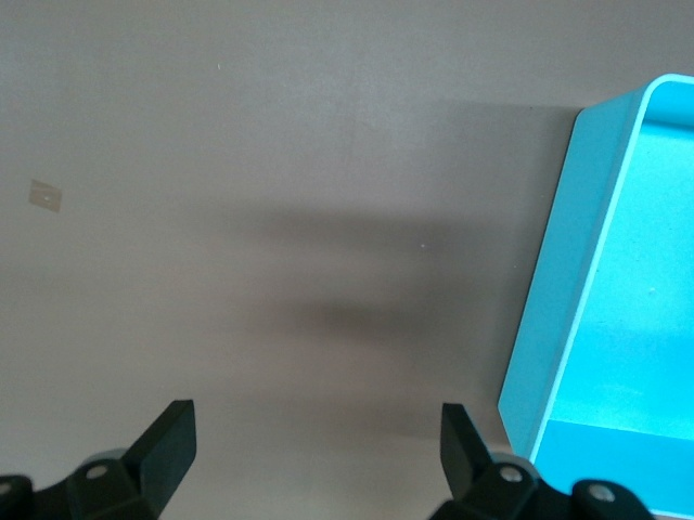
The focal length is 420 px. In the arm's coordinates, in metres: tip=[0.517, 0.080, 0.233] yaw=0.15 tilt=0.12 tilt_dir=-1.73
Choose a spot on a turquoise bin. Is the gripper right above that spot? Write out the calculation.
Turquoise bin: pixel (596, 403)
Spot straight below the gripper: (344, 267)
Error right in the image ≈ 0.254 m
Error up in the image ≈ -0.145 m
Image right, in the arm's axes = (cos(yaw), sin(yaw)) = (cos(0.15), sin(0.15)) = (0.989, 0.149)
Image up, in the arm's axes = (-sin(yaw), cos(yaw)) = (-0.149, 0.989)
Move = error right * image right + error up * image up = 0.254 * (0.989, 0.149) + (-0.145) * (-0.149, 0.989) = (0.273, -0.106) m
Goal = tip + move = (0.517, 0.080) + (0.273, -0.106) = (0.790, -0.026) m
Length of the move = sqrt(0.273^2 + (-0.106)^2) = 0.293 m
Lined up (within 0.02 m)? 0.293 >= 0.02, so no
